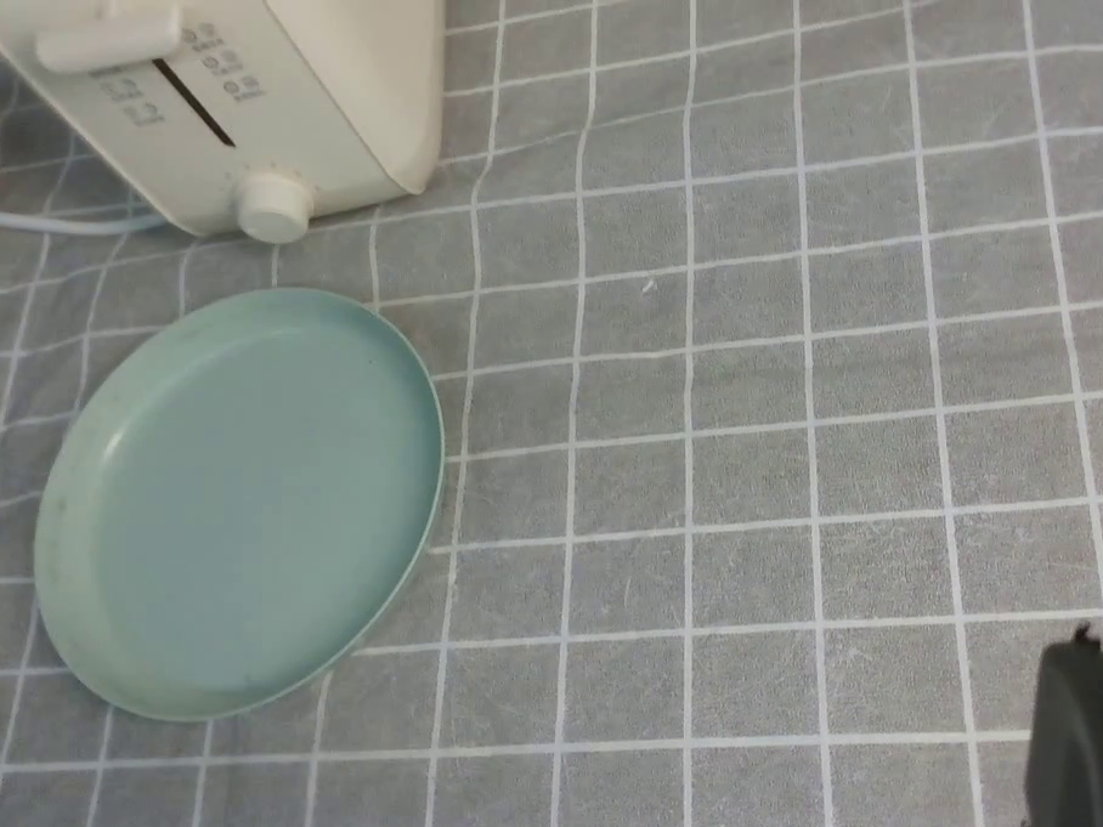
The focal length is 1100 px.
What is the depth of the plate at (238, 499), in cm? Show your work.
Physical size ≈ 19.2 cm
Opposite edges: (90, 688), (384, 320)
Apparent size = √((384 − 90)² + (688 − 320)²) = 471 px
Depth = focal length × physical size / apparent size = 1100 × 19.2 / 471 = 44.8 cm
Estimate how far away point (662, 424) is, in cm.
44.5
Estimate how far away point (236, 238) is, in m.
0.537
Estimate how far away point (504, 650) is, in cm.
42.5
